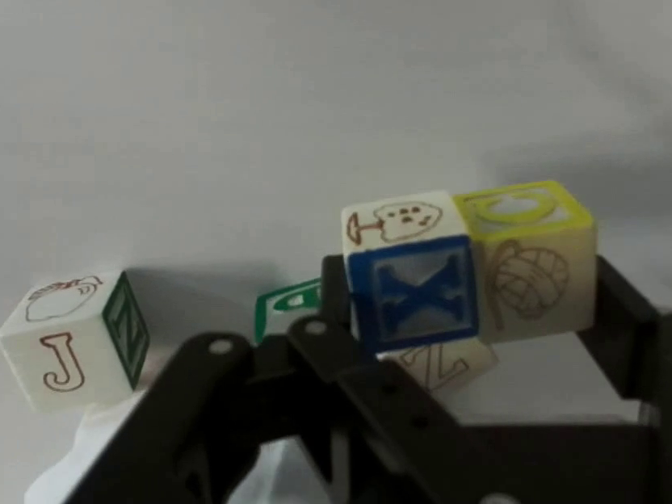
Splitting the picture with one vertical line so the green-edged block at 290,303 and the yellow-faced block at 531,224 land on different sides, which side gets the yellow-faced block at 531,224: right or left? Right
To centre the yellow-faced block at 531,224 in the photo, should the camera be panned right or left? Right
